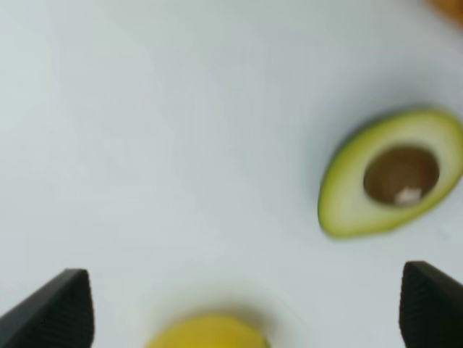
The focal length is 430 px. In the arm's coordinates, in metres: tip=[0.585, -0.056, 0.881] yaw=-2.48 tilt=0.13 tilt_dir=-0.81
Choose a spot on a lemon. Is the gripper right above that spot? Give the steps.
Lemon: at (206, 332)
Where the gripper would land: (240, 163)
Offset right in the image ≈ -0.022 m
Offset up in the image ≈ -0.100 m
Image right, in the arm's axes = (cos(yaw), sin(yaw)) = (cos(-2.48), sin(-2.48)) = (-0.789, -0.614)
Image up, in the arm's axes = (-sin(yaw), cos(yaw)) = (0.614, -0.789)
Move = offset right · image right + offset up · image up = -0.022 · (-0.789, -0.614) + (-0.100) · (0.614, -0.789) = (-0.044, 0.092) m
Target = tip + move = (0.585, -0.056) + (-0.044, 0.092) = (0.541, 0.036) m
Length of the move = √((-0.044)² + 0.092²) = 0.102 m
Lined up (within 0.02 m)? 0.102 ≥ 0.02, so no
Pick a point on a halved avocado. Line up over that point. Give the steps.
Halved avocado: at (391, 174)
Where the gripper would land: (240, 163)
Offset right in the image ≈ 0.076 m
Offset up in the image ≈ 0.003 m
Image right, in the arm's axes = (cos(yaw), sin(yaw)) = (cos(-2.48), sin(-2.48)) = (-0.789, -0.614)
Image up, in the arm's axes = (-sin(yaw), cos(yaw)) = (0.614, -0.789)
Move = offset right · image right + offset up · image up = 0.076 · (-0.789, -0.614) + 0.003 · (0.614, -0.789) = (-0.058, -0.049) m
Target = tip + move = (0.585, -0.056) + (-0.058, -0.049) = (0.527, -0.105) m
Length of the move = √((-0.058)² + (-0.049)²) = 0.076 m
Lined up to begin with (within 0.02 m)? 0.076 ≥ 0.02, so no
